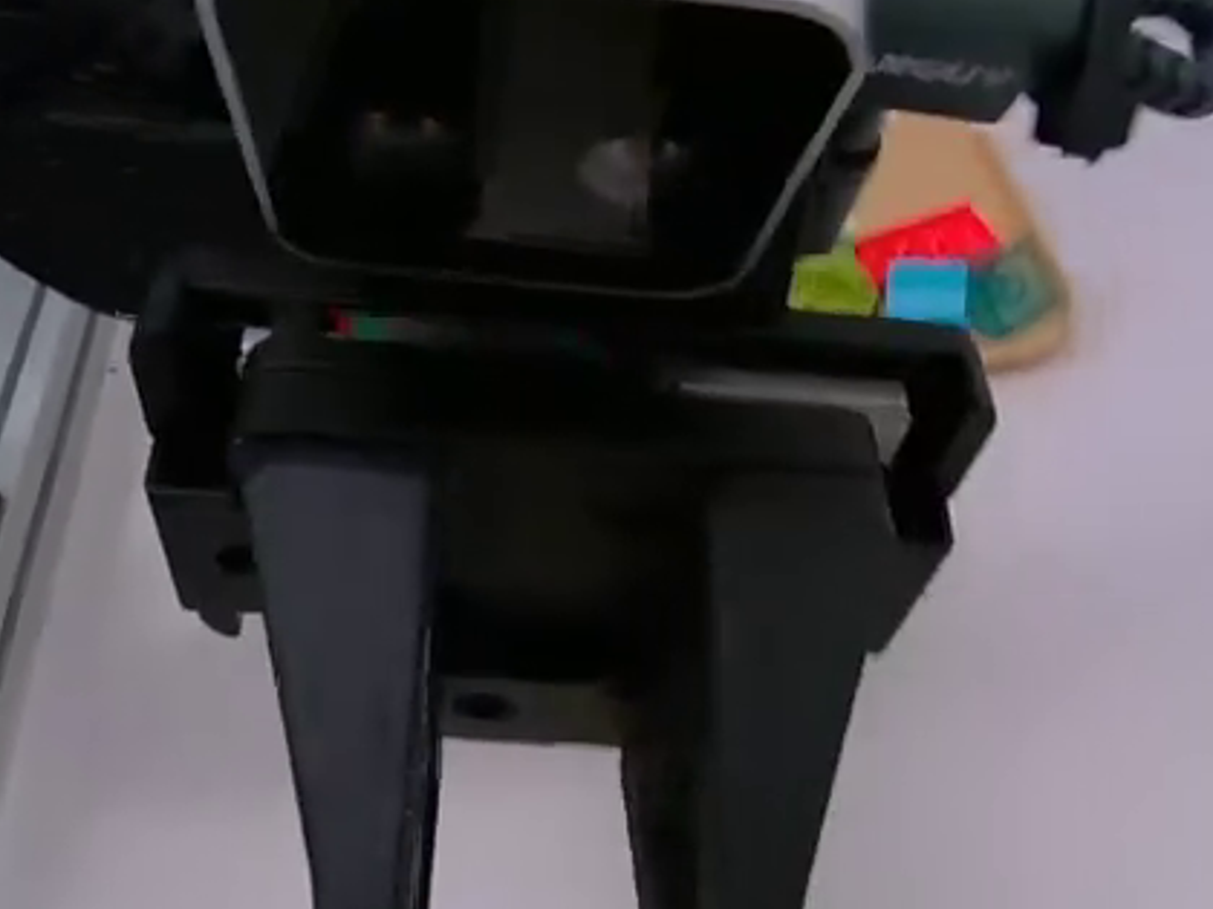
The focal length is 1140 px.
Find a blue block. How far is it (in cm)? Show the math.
Position in the image: (931, 290)
Edge pixels: (888, 292), (968, 292)
Span in pixels = 968 - 888 = 80 px
Actual span ≈ 3.2 cm
Depth = focal length * actual span / span in pixels = 1140 * 3.2 / 80 = 45.6 cm
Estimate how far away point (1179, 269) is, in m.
0.493
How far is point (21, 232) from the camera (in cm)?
19.0
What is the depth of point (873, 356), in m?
0.140
